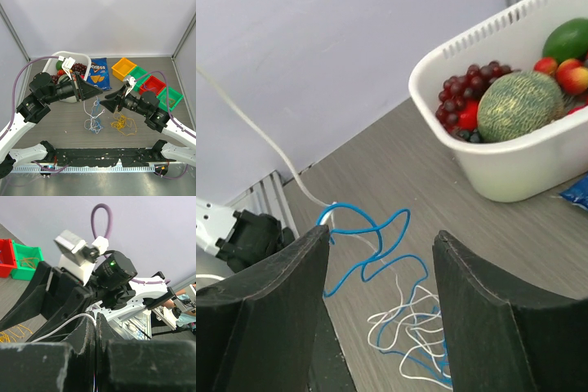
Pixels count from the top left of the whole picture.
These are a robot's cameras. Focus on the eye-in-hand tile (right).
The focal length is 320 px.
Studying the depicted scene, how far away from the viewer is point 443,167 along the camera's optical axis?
0.569 metres

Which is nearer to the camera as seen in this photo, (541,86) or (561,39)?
(541,86)

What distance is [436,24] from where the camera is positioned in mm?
745

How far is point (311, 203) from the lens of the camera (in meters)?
0.654

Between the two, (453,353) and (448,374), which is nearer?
(453,353)

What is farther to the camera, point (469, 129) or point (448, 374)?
point (469, 129)

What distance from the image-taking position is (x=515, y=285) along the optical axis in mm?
82

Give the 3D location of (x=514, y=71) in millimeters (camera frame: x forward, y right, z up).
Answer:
(551, 210, 215)

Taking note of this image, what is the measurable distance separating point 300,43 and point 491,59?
14.84 inches

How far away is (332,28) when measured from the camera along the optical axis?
652 mm

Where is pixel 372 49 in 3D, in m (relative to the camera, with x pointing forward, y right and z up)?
(0.714, -0.043, 0.329)

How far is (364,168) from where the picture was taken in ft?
2.143

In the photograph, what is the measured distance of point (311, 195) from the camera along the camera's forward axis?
66.6 cm

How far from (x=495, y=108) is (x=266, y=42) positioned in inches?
18.14

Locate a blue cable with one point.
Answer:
(381,242)

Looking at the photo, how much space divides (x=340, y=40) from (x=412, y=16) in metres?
0.174

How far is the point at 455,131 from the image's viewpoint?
0.504m

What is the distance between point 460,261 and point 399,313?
36.7 centimetres
